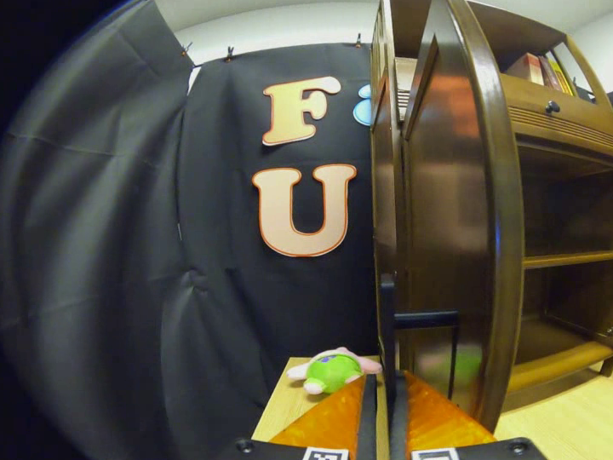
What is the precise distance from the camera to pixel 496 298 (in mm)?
96

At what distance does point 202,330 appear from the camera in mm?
804

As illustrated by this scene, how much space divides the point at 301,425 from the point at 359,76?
1082 mm

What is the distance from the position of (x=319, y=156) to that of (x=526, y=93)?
2.076 feet

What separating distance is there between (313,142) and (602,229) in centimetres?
90.0

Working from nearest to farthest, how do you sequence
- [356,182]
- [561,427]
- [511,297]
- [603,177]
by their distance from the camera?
[511,297]
[561,427]
[603,177]
[356,182]

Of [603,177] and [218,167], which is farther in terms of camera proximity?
[218,167]

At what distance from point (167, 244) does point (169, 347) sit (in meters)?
0.344

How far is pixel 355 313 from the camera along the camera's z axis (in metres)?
0.847

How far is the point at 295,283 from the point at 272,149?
20.14 inches

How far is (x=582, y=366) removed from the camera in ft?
0.902

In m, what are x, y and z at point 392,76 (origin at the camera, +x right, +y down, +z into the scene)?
(0.115, -0.283, 0.356)

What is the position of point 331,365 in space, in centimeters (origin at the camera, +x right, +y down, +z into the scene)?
(4.0, 34.8, 55.0)

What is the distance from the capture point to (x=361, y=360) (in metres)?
0.582

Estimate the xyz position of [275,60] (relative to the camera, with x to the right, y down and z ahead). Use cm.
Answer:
(-19.3, -80.3, 94.8)

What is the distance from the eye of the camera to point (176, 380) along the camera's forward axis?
0.634 m

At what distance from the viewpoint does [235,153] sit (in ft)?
3.066

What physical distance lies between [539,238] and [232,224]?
101.4cm

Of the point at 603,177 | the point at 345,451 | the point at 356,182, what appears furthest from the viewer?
the point at 356,182

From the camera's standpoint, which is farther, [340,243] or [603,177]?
[340,243]

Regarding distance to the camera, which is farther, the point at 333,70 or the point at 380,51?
the point at 333,70

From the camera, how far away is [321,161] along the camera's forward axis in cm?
84.8

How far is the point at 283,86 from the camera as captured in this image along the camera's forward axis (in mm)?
905
